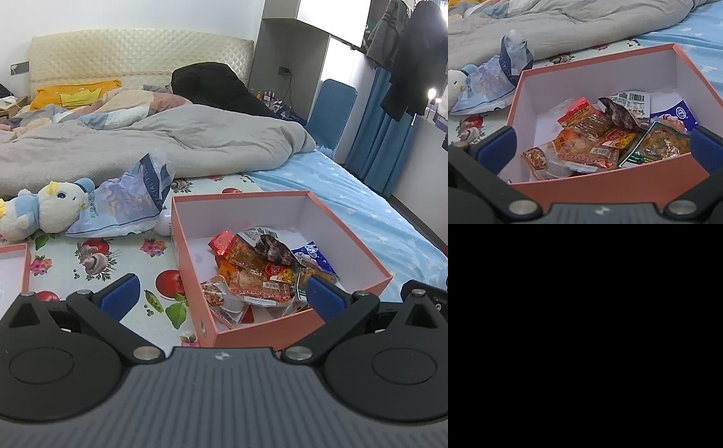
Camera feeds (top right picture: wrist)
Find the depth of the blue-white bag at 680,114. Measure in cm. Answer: 52.0 centimeters.
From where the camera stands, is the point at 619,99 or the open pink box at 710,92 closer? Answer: The open pink box at 710,92.
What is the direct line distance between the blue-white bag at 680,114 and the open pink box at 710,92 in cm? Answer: 11.9 centimeters.
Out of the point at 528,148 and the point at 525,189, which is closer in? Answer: The point at 525,189.
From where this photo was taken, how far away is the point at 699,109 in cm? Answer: 47.8 centimeters.
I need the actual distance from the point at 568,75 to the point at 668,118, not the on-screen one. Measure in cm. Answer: 22.8 centimeters.
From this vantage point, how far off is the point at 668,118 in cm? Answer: 52.4 centimeters.
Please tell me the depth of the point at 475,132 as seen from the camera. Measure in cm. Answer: 61.6 centimeters.
